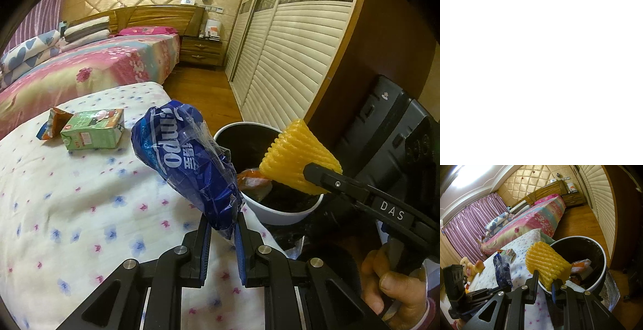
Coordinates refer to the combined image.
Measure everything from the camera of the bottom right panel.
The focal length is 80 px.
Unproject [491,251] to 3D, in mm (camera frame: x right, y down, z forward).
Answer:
(-1002, -25, 1276)

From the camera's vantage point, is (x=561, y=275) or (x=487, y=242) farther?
(x=487, y=242)

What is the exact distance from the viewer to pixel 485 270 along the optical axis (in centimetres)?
39.0

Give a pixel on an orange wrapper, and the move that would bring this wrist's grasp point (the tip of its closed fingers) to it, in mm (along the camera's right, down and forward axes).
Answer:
(580, 265), offset (128, 8, 114)

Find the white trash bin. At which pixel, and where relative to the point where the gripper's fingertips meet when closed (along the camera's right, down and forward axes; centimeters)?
[603,266], offset (13.4, -0.4, 0.6)

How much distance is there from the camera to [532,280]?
90 millimetres

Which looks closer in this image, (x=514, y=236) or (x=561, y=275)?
(x=561, y=275)

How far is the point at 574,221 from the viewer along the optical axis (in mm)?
1256

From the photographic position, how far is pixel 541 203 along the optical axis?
1517mm

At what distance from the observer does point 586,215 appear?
1.239 metres

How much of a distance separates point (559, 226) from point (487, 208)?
9.043ft

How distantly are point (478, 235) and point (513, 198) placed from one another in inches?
76.63

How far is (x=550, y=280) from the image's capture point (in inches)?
3.72

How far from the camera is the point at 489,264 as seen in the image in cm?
42.9

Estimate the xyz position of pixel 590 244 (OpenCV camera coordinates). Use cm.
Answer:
(14.5, -2.4, 21.0)

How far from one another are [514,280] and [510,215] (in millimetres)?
2043

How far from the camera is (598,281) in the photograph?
121 millimetres

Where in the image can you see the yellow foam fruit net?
[546, 262]

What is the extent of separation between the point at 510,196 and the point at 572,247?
3405 mm

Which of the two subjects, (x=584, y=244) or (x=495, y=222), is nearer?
(x=584, y=244)
